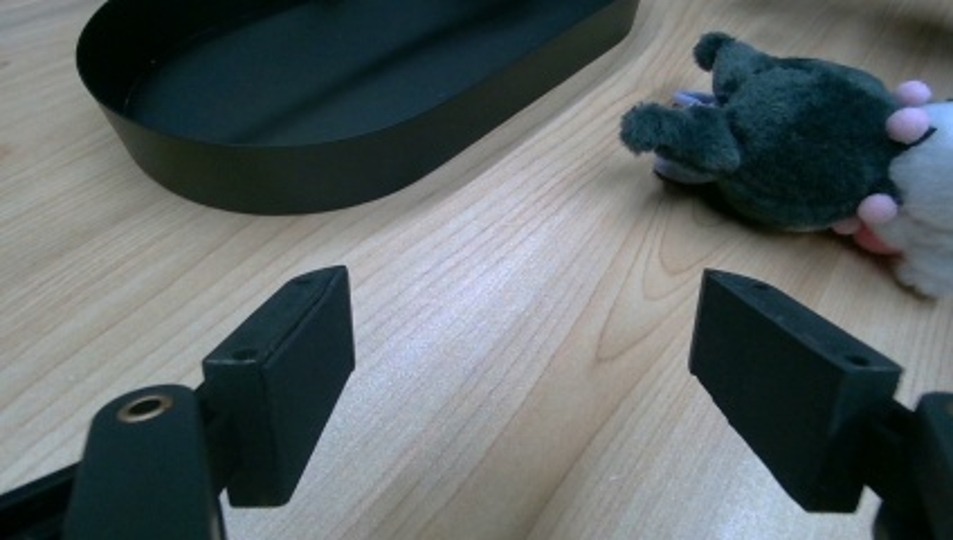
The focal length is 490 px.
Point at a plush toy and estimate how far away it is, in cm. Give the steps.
Location: (821, 149)
Endpoints: (778, 226), (846, 69)
Size in pixels = √((846 − 778)² + (226 − 69)²) = 171 px
Actual size ≈ 5.6 cm
Depth = focal length × actual size / size in pixels = 490 × 5.6 / 171 = 16.0 cm
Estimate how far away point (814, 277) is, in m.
0.173
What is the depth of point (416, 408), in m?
0.135
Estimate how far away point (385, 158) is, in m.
0.172
